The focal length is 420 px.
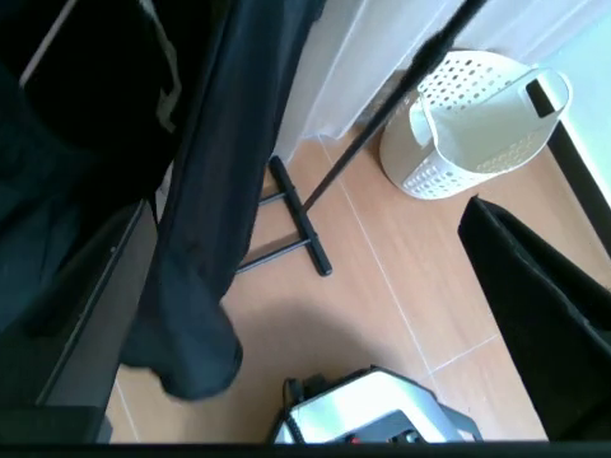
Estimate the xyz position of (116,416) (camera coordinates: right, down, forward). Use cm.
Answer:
(-49.9, 49.6, 104.8)

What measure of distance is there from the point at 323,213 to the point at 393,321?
1.333ft

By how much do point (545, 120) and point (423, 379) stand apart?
0.839m

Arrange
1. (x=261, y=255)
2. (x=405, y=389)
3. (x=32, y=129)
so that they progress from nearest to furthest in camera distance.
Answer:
(x=32, y=129), (x=405, y=389), (x=261, y=255)

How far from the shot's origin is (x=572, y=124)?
5.108 feet

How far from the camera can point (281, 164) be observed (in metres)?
1.317

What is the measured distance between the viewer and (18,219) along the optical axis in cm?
20.5

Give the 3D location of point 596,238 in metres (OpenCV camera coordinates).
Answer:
(1.067, 0.035, 1.569)

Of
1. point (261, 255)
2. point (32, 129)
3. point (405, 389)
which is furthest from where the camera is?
point (261, 255)

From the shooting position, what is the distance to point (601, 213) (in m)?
1.539

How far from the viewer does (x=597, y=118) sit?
147.1cm

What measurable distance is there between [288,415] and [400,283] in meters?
0.592

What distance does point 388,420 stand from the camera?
97.1 centimetres

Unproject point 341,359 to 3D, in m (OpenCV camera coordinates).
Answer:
(0.105, 0.387, 1.229)

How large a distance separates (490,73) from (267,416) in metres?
1.208

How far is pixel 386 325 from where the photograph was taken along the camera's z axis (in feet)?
4.238

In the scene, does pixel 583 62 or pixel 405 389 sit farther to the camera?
pixel 583 62

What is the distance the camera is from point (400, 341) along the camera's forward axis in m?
1.288

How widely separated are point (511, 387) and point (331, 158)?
3.073ft

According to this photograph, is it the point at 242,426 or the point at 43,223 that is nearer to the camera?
the point at 43,223

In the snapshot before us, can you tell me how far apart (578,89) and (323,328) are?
3.968 feet

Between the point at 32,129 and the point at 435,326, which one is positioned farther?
the point at 435,326

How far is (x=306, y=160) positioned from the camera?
1387 millimetres
